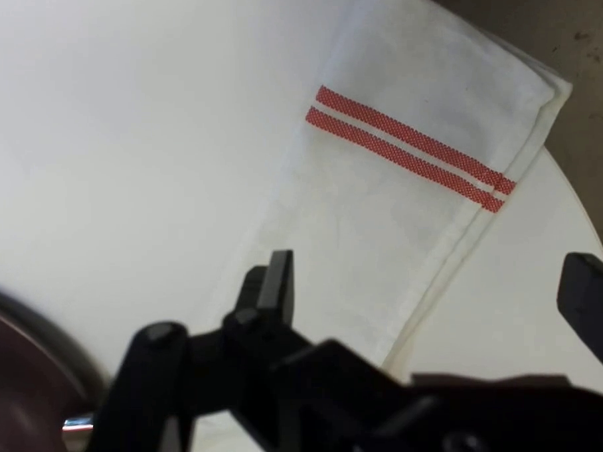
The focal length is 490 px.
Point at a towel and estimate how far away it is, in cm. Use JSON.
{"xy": [386, 253], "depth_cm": 34.3}
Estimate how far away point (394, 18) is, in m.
0.28
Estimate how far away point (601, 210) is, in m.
1.15
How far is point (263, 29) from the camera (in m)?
0.28
